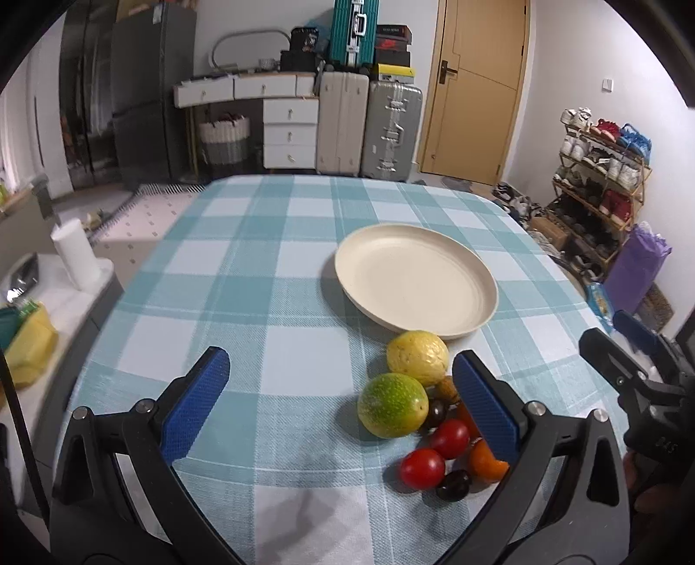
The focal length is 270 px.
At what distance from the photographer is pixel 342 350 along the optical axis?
27.3cm

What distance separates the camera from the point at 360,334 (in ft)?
0.96

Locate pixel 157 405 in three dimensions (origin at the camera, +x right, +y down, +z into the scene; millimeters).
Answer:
(-58, 42, 62)

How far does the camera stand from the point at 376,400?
18.8 centimetres

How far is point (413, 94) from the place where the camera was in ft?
4.76

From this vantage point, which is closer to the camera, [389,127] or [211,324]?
[211,324]

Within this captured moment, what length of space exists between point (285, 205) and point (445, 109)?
2.39 m

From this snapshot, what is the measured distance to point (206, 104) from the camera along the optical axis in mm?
1532

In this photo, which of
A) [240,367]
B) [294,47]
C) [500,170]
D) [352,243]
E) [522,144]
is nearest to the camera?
[240,367]

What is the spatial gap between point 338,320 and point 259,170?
75.83 inches

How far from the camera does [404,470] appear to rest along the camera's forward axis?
6.31 inches

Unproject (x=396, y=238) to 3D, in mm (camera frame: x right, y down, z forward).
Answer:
(90, -56, 421)

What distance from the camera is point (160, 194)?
172.9 cm

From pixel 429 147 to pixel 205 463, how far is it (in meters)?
2.78

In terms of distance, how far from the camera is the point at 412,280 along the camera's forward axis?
0.36 m

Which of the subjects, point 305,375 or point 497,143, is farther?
point 497,143

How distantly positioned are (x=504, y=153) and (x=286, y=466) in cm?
316.7

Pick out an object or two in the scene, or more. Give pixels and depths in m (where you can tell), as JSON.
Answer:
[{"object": "paper roll", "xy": [75, 254]}, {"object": "green fruit", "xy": [393, 404], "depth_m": 0.180}, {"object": "empty cream plate", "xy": [417, 277], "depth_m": 0.365}, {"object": "yellow bag", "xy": [31, 347]}, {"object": "shoe rack", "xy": [604, 181]}, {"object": "yellow fruit", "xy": [417, 356], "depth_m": 0.216}]
